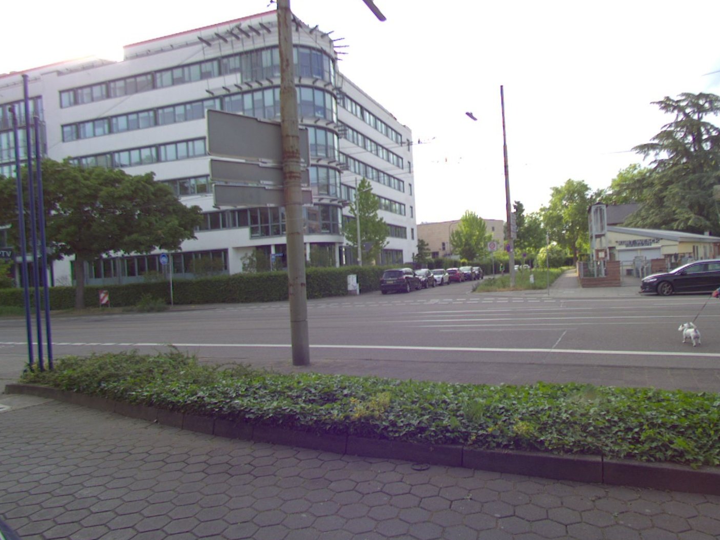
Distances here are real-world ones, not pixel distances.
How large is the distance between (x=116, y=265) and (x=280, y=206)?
44000mm

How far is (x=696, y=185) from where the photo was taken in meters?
67.7

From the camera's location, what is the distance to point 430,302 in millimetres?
25557

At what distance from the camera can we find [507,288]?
3078cm

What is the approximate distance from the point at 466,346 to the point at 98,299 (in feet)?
113

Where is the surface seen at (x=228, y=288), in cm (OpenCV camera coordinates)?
(-835, 112, 3383)

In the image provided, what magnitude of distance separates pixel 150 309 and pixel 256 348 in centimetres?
2113

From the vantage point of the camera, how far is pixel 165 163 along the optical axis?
152 feet

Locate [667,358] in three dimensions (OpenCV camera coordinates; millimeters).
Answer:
(5360, 1494, 8539)

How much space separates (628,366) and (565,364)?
3.41ft

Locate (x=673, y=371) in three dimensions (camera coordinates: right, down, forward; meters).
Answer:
(4.55, 1.44, 7.08)

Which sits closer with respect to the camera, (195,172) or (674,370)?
(674,370)

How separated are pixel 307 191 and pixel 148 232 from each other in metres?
24.8

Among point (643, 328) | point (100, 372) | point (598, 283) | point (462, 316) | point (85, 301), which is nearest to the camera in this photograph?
point (100, 372)

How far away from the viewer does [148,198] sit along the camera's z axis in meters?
32.1

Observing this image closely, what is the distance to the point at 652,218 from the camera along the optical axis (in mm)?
68111

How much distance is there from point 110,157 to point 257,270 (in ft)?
67.8

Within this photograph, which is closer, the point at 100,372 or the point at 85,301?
the point at 100,372

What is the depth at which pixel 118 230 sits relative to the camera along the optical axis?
32.0m

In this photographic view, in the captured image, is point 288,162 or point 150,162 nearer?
point 288,162

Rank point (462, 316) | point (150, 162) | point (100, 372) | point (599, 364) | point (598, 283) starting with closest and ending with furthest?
point (100, 372) → point (599, 364) → point (462, 316) → point (598, 283) → point (150, 162)

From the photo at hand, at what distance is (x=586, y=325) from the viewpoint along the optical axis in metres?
13.0

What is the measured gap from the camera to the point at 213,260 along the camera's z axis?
166ft
